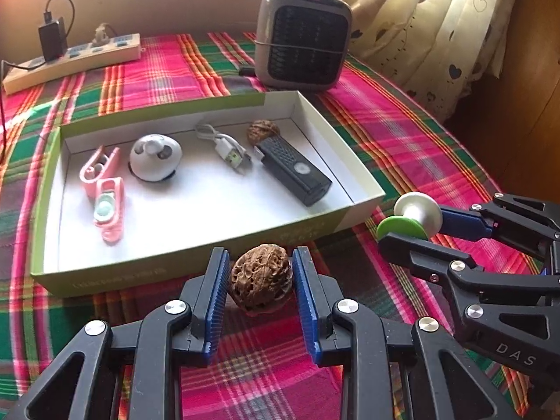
Q1. Which has more distance from the camera: the brown walnut at (261,278) or the white round gadget at (156,156)?
A1. white round gadget

Q2. Please work out how wide the brown walnut at (261,278) is. Answer in cm. A rough figure will do. Digits only.
A2. 3

Q3. Which object lies further away from the lens, the green-and-white box at (153,272) or the power strip at (72,61)?
A3. power strip

Q4. Compute the depth of the black remote at (293,170) in camera coordinates. Answer in cm. A rough figure will do. Digits only.
A4. 20

Q5. What distance is the small heater at (303,45) from the camera at (cm)? A rough figure will do. Digits only.
A5. 29

